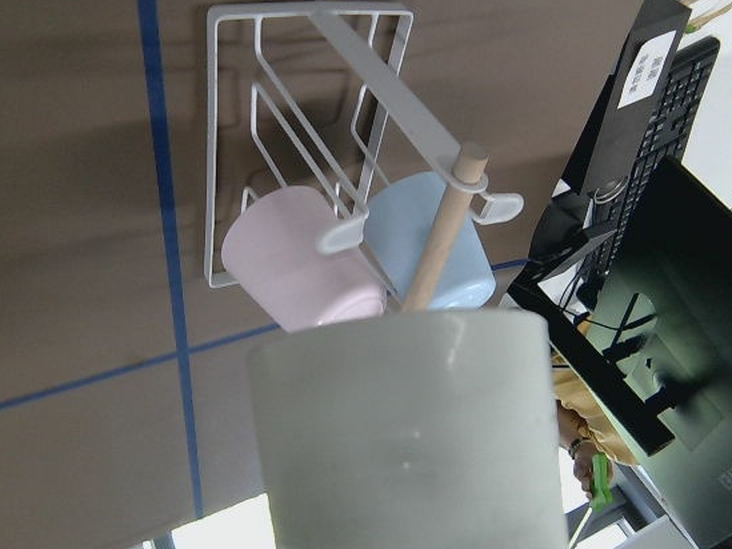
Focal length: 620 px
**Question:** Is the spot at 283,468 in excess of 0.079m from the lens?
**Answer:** Yes.

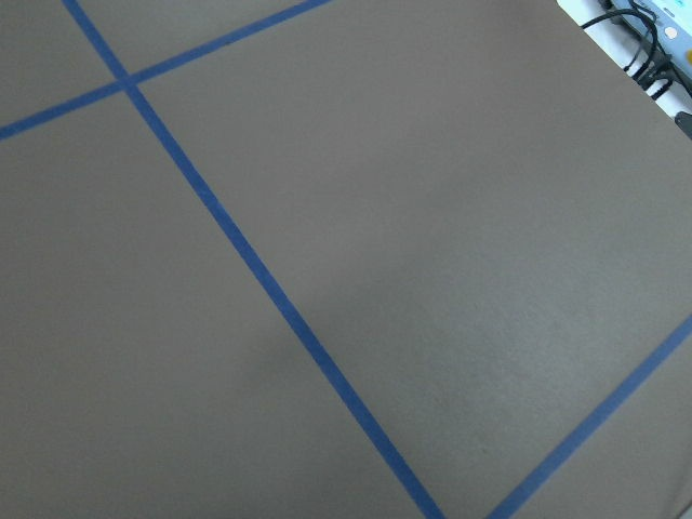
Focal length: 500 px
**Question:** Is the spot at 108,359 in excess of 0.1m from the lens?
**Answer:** Yes.

